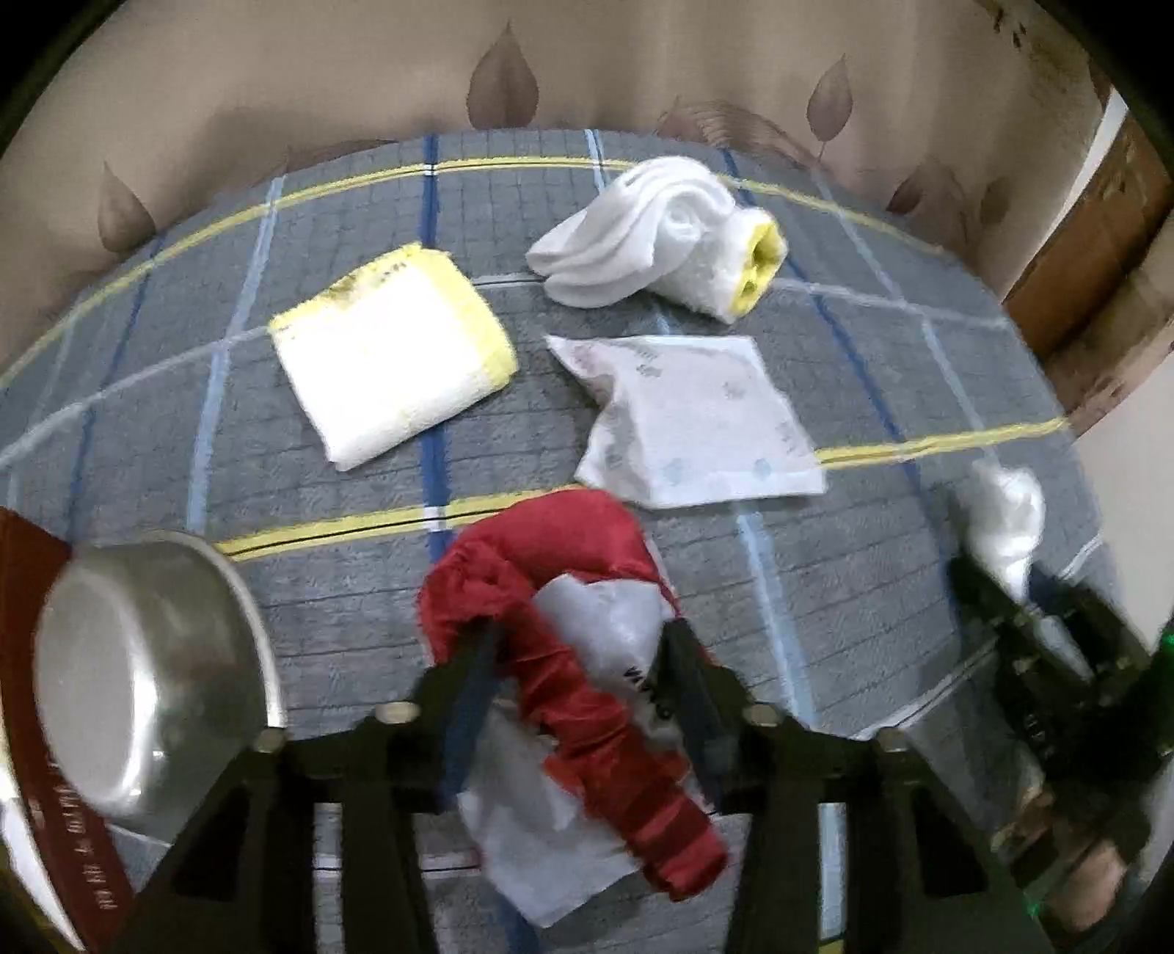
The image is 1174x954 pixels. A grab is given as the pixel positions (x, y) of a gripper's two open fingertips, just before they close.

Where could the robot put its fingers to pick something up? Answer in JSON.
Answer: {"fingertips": [[305, 459], [535, 368]]}

